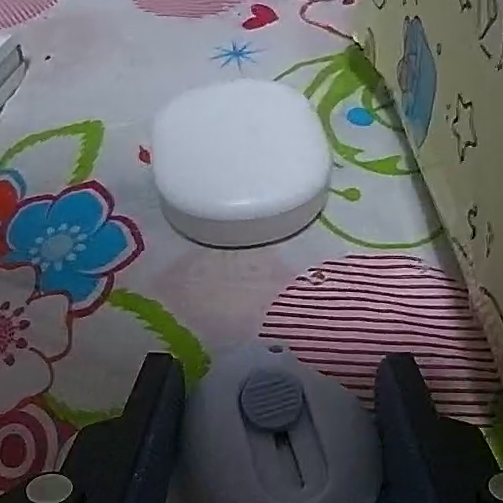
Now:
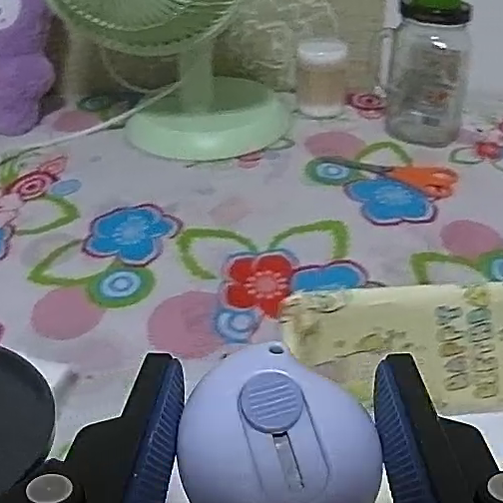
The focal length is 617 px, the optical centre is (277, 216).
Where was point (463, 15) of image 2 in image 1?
out of view
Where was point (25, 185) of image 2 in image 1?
out of view
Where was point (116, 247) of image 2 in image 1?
out of view
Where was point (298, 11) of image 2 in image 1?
out of view
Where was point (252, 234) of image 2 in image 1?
out of view
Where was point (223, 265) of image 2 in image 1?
out of view
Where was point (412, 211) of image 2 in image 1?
out of view
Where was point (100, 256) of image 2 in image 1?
out of view
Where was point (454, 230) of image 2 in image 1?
out of view
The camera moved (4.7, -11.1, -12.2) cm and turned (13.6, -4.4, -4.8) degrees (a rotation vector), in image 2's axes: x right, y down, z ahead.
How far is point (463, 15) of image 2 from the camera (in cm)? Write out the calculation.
Match in image 1: out of view, so can't triangulate
Depth ≈ 53.2 cm
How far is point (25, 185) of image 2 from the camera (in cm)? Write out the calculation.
Match in image 1: out of view, so can't triangulate
Depth ≈ 54.6 cm
